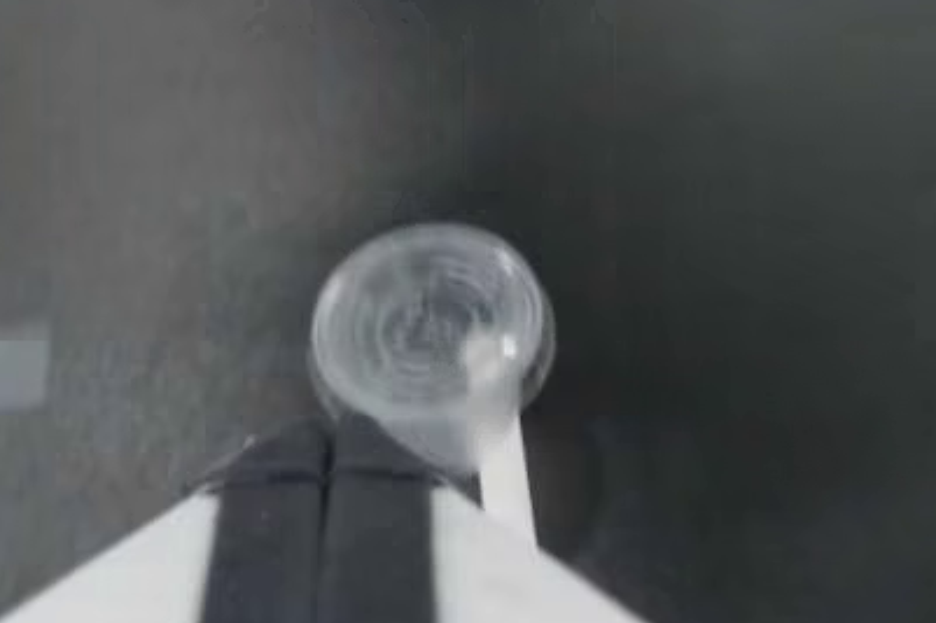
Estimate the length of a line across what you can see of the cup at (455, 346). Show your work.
Actual size ≈ 4.6 cm
Edge pixels: (328, 280), (539, 391)
Size in pixels = √((539 − 328)² + (391 − 280)²) = 238 px
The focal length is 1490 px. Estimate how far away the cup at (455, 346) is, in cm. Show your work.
Depth = focal length × actual size ÷ size in pixels = 1490 × 4.6 ÷ 238 = 28.8 cm
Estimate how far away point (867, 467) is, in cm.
28.4
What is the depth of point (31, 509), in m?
0.313
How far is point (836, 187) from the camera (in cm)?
32.2
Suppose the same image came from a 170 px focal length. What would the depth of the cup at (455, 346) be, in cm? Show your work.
Depth = focal length × actual size ÷ size in pixels = 170 × 4.6 ÷ 238 = 3.3 cm
